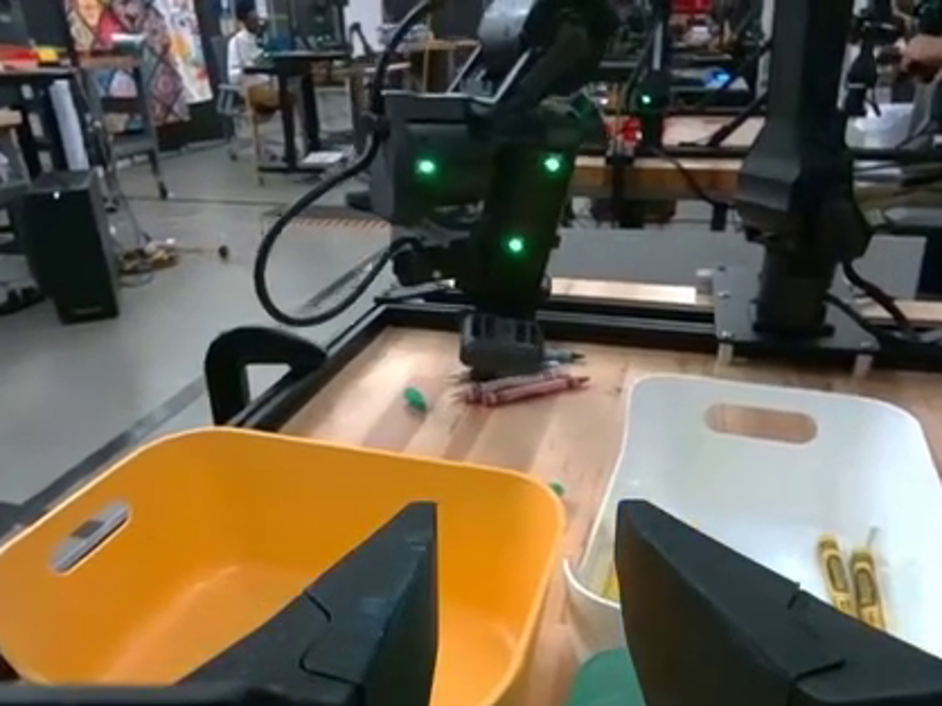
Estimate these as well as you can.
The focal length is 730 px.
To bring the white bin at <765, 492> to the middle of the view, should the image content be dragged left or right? left
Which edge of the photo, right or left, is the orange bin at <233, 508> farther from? right
